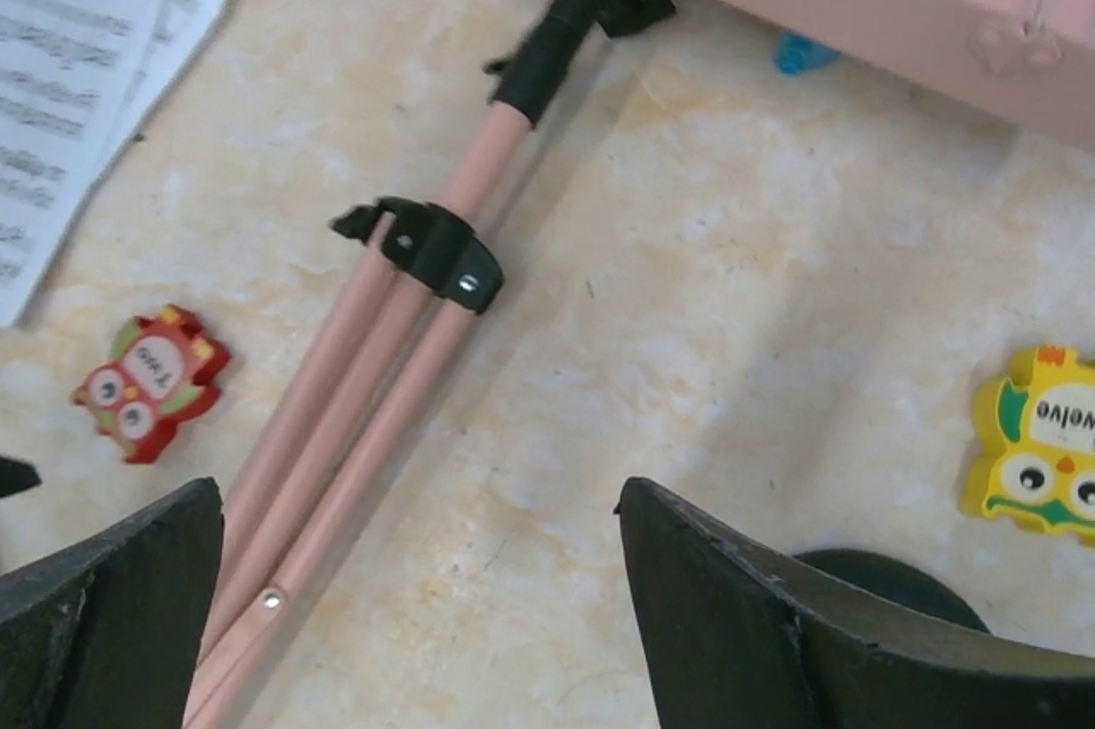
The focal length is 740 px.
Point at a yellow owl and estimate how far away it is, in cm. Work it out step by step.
Position in the image: (1056, 443)
Opposite edges: (1038, 531), (1065, 347)
Span in the image = √((1065 - 1038)² + (531 - 347)²) = 186 px
Real span ≈ 7.0 cm
Depth = focal length · real span / span in the image = 740 · 7.0 / 186 = 27.8 cm
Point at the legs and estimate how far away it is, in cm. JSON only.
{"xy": [351, 405], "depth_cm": 30.8}
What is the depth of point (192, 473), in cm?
36.0
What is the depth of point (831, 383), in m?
0.31
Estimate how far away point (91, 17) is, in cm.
40.1
